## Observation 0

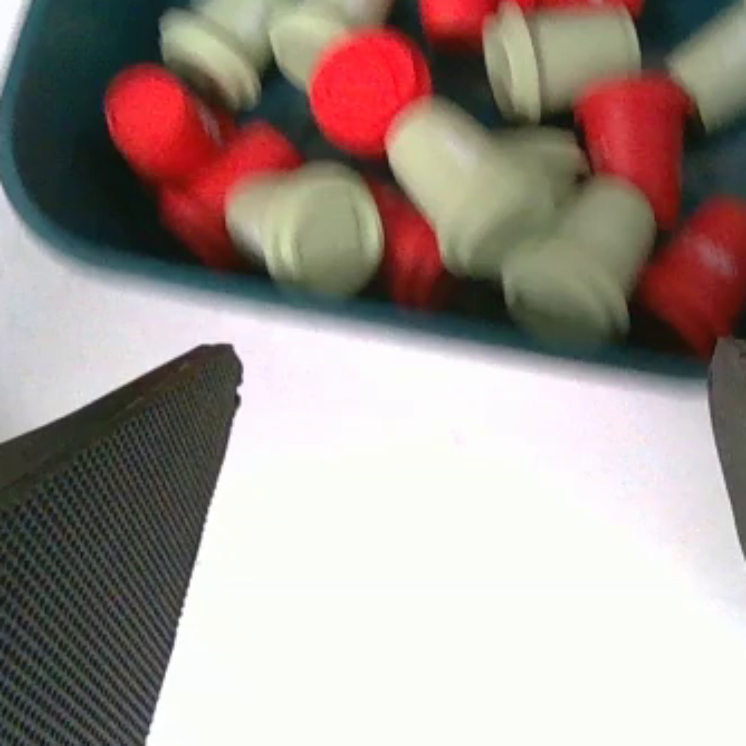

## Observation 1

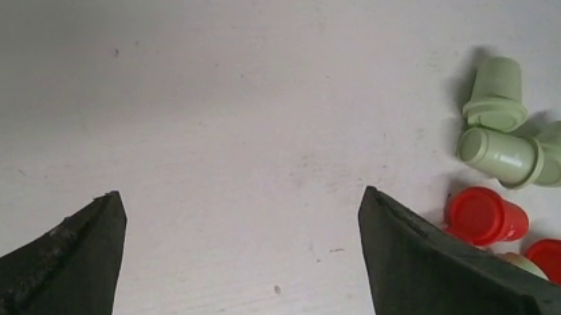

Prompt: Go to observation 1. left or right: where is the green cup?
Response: right

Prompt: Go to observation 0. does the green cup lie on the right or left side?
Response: right

